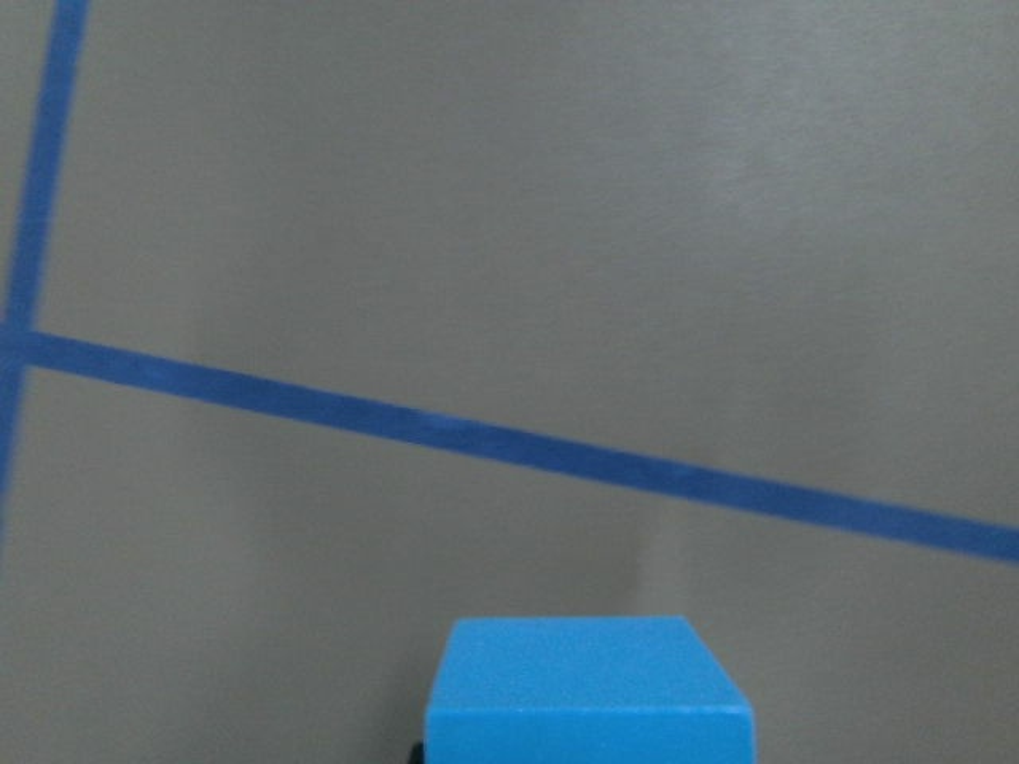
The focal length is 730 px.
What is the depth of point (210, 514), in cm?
21.3
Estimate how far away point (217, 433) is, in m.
0.21
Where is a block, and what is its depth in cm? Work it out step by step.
Position in the image: (591, 694)
Edge pixels: (432, 690), (739, 690)
Apparent size = 739 - 432 = 307 px
True size ~ 5.3 cm
Distance from the camera = focal length * true size / apparent size = 730 * 5.3 / 307 = 12.6 cm
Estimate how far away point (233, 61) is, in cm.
21.6
